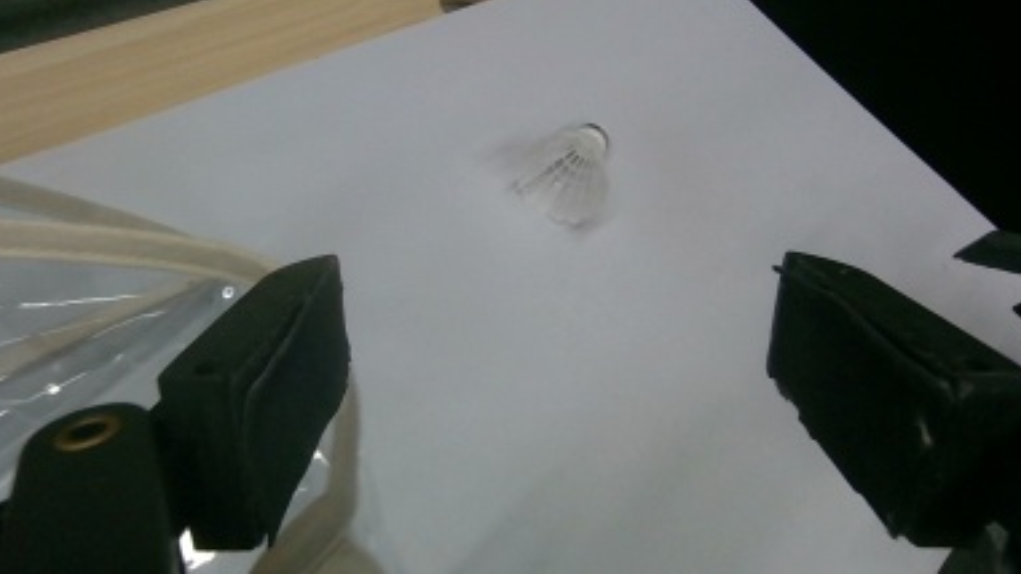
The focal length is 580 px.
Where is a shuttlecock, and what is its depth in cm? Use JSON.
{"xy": [566, 173], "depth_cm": 41.4}
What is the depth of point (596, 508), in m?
0.316
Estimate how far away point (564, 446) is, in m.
0.327
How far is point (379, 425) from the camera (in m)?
0.311
